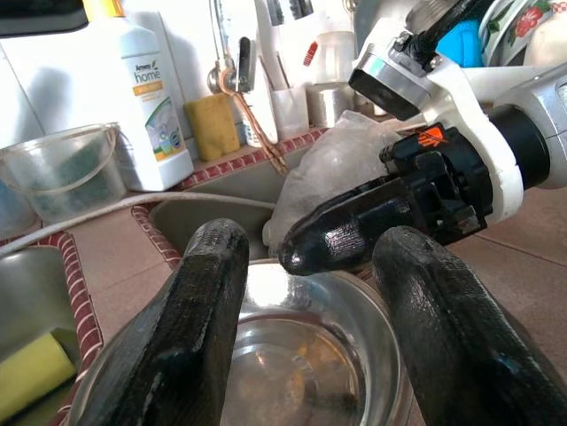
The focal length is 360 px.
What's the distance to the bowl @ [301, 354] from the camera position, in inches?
7.4
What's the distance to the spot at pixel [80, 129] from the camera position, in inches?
15.6
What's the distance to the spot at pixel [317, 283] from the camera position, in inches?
7.8
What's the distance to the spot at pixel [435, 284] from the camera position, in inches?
2.8
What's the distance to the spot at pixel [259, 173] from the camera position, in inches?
21.7
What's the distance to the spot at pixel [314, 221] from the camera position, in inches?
6.9
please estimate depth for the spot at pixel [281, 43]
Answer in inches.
24.1
